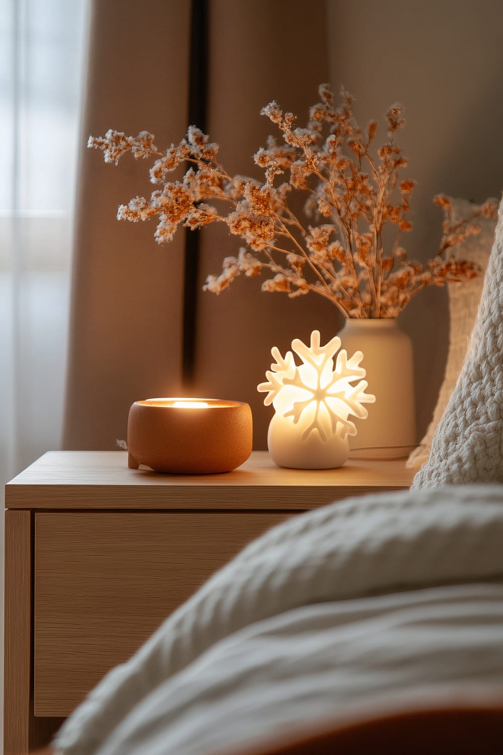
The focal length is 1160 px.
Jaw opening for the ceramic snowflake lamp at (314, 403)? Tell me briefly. Around 0.12 meters, I'd say.
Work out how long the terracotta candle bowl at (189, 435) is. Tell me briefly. Best guess, 0.13 meters.
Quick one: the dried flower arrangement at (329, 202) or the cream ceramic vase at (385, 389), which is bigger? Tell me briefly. The dried flower arrangement is the bigger object.
